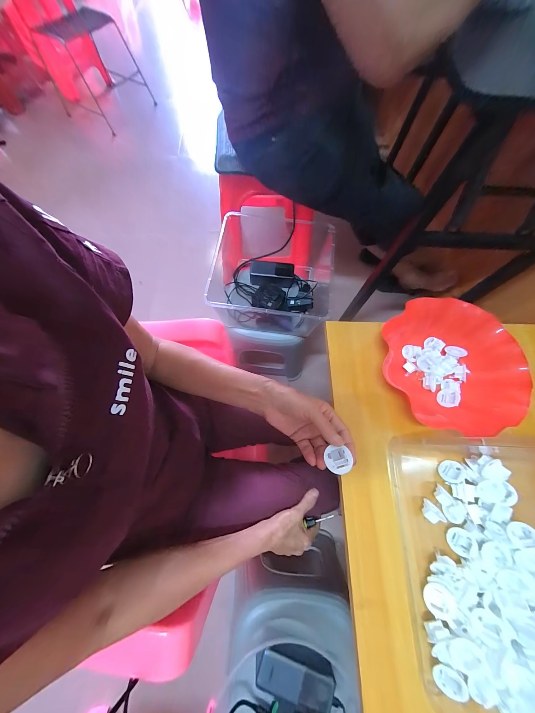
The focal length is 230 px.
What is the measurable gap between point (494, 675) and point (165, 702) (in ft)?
2.795

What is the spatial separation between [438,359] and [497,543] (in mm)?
264

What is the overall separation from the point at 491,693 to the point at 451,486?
200 mm

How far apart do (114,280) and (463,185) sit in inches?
25.35

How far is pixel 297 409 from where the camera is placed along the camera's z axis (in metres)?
0.296

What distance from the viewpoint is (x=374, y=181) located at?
0.758 metres

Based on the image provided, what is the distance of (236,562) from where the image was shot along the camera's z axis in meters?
0.330

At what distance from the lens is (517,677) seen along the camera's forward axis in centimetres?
25.4

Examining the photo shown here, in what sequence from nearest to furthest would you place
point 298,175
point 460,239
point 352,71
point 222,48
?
point 352,71 < point 222,48 < point 460,239 < point 298,175

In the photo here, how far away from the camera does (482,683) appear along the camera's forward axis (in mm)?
255

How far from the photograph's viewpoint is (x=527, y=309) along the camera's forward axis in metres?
0.743

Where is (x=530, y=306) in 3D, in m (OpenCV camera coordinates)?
(0.842, -0.160, 0.738)

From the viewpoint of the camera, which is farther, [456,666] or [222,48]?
[222,48]

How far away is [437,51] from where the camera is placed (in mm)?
440

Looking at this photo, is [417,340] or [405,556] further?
[417,340]

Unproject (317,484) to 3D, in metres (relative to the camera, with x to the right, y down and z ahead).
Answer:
(0.092, 0.239, 0.427)

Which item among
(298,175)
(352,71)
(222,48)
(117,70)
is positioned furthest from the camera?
(117,70)

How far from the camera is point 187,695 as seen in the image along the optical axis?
24.24 inches

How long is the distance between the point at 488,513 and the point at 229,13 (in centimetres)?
84.5

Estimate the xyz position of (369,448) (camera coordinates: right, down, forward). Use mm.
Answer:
(173, 156, 390)

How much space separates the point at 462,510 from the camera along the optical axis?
13.16 inches

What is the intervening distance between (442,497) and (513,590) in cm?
11.0

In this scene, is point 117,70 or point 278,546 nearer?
point 278,546
